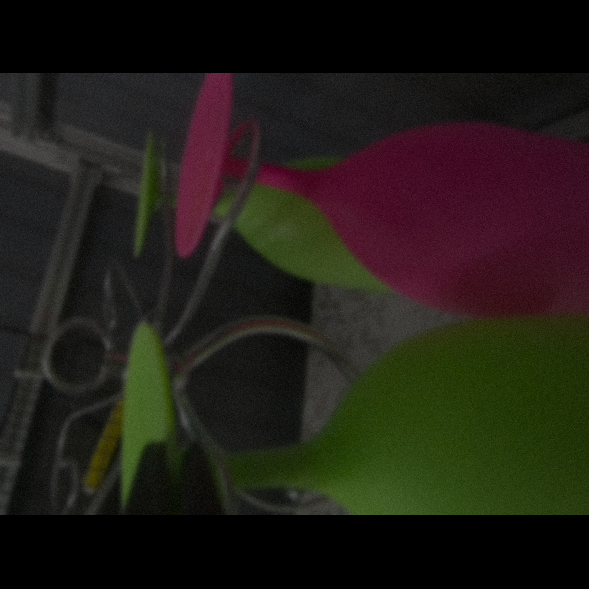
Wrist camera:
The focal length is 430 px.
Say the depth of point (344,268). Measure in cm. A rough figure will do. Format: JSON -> {"answer_cm": 27}
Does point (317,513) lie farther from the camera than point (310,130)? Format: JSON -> {"answer": true}
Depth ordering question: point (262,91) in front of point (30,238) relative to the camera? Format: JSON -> {"answer": true}
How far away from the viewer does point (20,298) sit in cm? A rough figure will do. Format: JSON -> {"answer_cm": 49}
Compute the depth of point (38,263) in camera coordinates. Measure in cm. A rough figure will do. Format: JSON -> {"answer_cm": 50}
